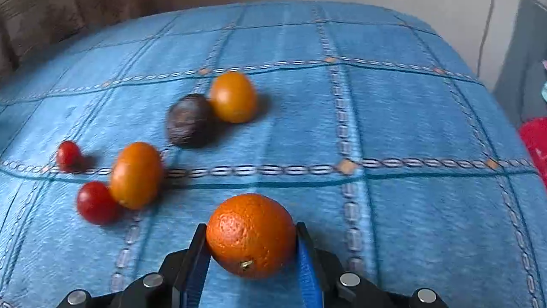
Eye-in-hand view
Toward the blue checked cloth at (378, 138), the dark purple fruit at (191, 121) needs a camera-frame move of 12.7cm to the right, 1.1cm down and 0.8cm back.
Seen from the camera, the offset of the oval orange fruit at (233, 94) from the dark purple fruit at (191, 121) is 2.8cm to the right, 2.0cm up and 0.7cm forward.
Looking at the image, the dark purple fruit at (191, 121) is positioned relative to the little red fruit at (96, 206) in this vertical direction: up.
Horizontally in the image, the oval orange fruit at (233, 94) is, relative to the little red fruit at (96, 206), to the right.
For the small orange fruit at (250, 231) versus the blue checked cloth at (378, 138) in the camera frame, the vertical direction is down.
the small orange fruit at (250, 231) is the destination; in depth from the camera, the dark purple fruit at (191, 121) goes closer
